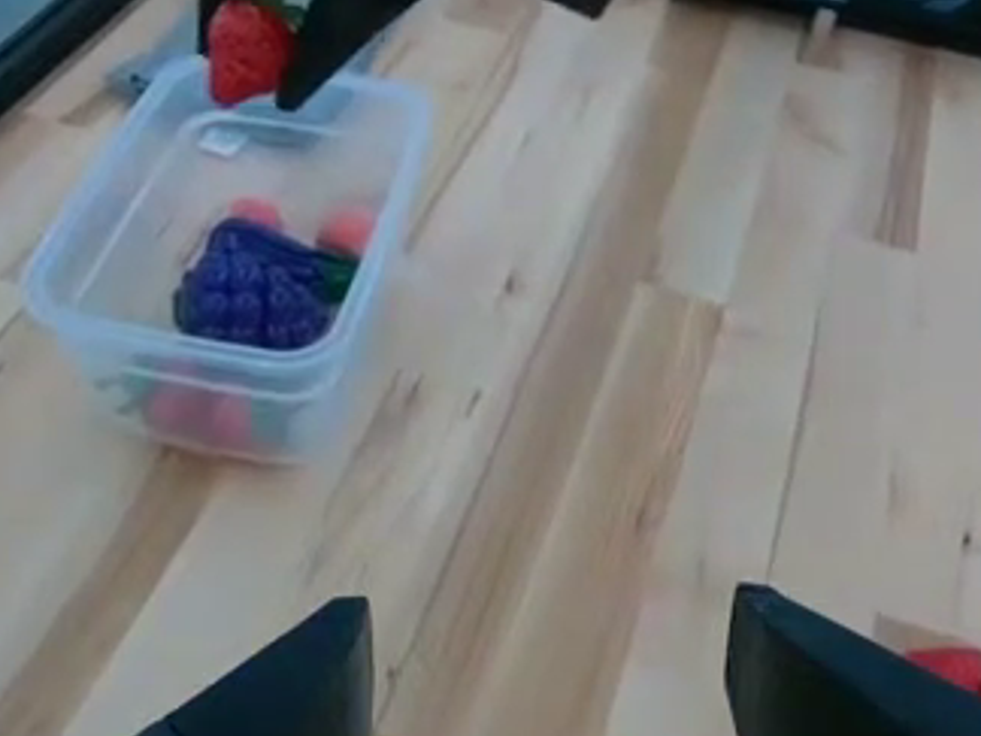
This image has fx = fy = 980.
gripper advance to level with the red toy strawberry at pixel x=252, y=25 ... 0.259 m
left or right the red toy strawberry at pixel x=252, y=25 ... Left
